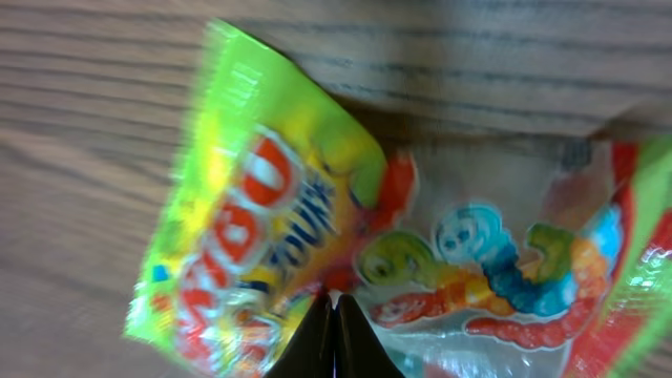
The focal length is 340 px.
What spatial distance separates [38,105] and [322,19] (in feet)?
0.39

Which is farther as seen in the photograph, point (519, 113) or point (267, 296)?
point (267, 296)

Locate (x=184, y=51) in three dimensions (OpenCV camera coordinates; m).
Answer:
(-0.049, -0.045, 0.112)

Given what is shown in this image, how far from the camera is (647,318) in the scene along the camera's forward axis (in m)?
0.12

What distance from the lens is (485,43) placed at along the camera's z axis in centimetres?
9.5

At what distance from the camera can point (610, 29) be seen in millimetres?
89

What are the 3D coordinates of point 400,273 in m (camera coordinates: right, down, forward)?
(0.024, 0.030, 0.119)

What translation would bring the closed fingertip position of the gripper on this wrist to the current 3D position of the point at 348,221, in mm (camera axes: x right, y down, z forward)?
(5, -23, 21)

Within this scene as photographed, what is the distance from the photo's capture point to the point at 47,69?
124mm

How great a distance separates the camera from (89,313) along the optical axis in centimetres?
17.6

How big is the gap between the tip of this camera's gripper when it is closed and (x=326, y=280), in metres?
0.03

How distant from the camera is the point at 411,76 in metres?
0.10

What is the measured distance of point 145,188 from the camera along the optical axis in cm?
13.7

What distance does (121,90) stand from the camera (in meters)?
0.12

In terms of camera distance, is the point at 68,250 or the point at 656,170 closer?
the point at 656,170

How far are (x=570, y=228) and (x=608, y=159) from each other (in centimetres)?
2.4

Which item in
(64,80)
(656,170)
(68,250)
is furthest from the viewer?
(68,250)

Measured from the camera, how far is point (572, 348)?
12.1cm

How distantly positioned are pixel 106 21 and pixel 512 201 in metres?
0.15

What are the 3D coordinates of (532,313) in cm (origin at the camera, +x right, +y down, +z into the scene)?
(6.7, 4.2, 11.3)

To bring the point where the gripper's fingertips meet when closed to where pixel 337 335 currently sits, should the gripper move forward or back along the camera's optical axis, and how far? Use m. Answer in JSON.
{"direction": "back", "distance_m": 0.017}

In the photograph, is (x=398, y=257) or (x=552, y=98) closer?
(x=552, y=98)

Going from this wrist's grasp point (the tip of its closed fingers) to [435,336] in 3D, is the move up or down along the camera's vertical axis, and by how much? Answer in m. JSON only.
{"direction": "down", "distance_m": 0.019}

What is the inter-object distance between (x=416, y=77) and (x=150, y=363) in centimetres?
19.7

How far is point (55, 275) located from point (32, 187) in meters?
0.05

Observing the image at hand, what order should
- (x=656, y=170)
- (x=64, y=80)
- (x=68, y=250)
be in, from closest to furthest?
(x=656, y=170)
(x=64, y=80)
(x=68, y=250)

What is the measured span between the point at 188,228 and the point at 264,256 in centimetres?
3.3
